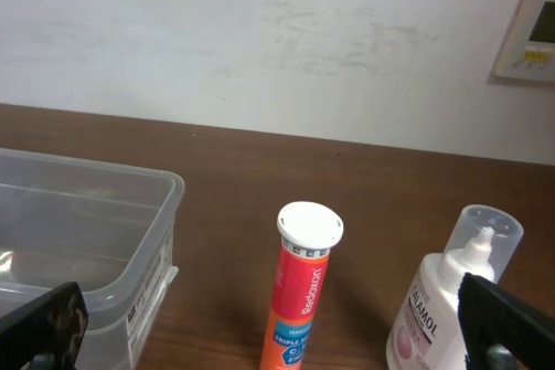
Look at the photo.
the white bottle lateral side relative to the gripper: right
wrist cam up-down from the tool axis to the white bottle: down: 4.7 inches
forward distance from the jaw tips along the tool axis to the white bottle: 3.2 inches
